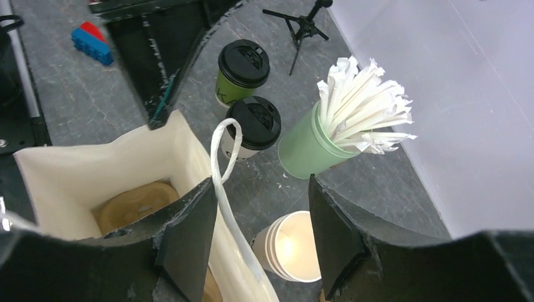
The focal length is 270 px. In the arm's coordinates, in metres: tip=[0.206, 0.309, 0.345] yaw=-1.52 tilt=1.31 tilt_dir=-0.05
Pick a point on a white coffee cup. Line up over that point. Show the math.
White coffee cup: pixel (297, 253)
Where the gripper would land: (189, 238)
Offset right in the picture ≈ 0.137 m
Offset up in the picture ≈ -0.025 m
Picture right, in the arm's axes = (cos(yaw), sin(yaw)) = (cos(-1.52), sin(-1.52)) = (0.051, -0.999)
Picture up, in the arm's axes = (-sin(yaw), cos(yaw)) = (0.999, 0.051)
Move = offset right · picture right + offset up · picture up = 0.137 · (0.051, -0.999) + (-0.025) · (0.999, 0.051) = (-0.018, -0.138) m
Target = tip + move = (0.206, 0.309) + (-0.018, -0.138) = (0.188, 0.171) m
Length of the move = √((-0.018)² + (-0.138)²) = 0.139 m
Already lined up (within 0.02 m)? 0.139 ≥ 0.02, so no
